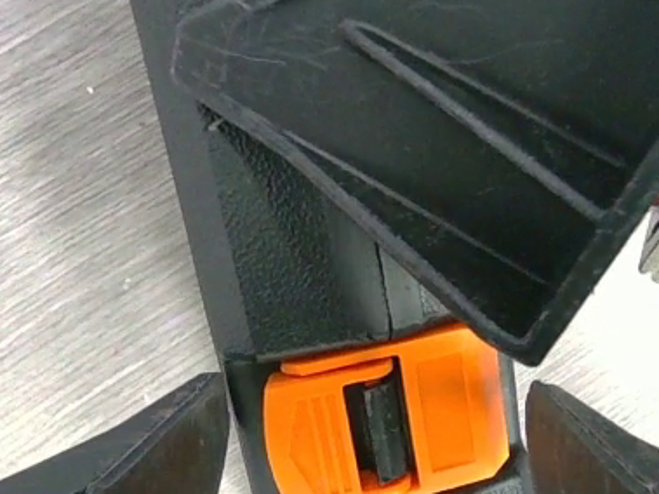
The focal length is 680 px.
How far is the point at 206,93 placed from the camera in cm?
11.9

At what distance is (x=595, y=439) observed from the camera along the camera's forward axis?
0.100 m

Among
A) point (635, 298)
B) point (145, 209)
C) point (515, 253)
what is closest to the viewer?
point (515, 253)

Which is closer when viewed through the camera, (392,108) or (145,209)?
(392,108)

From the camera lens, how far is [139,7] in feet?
0.419

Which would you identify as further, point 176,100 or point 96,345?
point 96,345

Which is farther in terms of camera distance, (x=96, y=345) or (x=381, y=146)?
(x=96, y=345)

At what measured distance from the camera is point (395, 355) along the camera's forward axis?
0.135 meters

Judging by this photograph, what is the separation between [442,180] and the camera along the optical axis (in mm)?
99

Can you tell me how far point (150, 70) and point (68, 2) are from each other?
146 millimetres

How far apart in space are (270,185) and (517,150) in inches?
2.00

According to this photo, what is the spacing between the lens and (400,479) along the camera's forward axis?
0.141m

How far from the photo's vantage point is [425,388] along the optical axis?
136 mm

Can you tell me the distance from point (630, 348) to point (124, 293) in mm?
236

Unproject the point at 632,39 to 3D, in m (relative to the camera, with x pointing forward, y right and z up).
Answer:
(0.080, 0.036, 0.024)

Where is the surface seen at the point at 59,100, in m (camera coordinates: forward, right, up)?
(0.255, -0.095, 0.052)

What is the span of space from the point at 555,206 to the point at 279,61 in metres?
0.048

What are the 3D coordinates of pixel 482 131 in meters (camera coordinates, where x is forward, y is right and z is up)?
(0.093, 0.021, 0.016)

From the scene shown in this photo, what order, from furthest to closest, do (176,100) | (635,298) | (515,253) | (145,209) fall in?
(635,298) → (145,209) → (176,100) → (515,253)

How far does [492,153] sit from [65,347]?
22.2 centimetres

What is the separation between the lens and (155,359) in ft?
0.910

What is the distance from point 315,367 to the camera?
0.133 m

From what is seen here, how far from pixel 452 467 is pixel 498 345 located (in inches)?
2.34
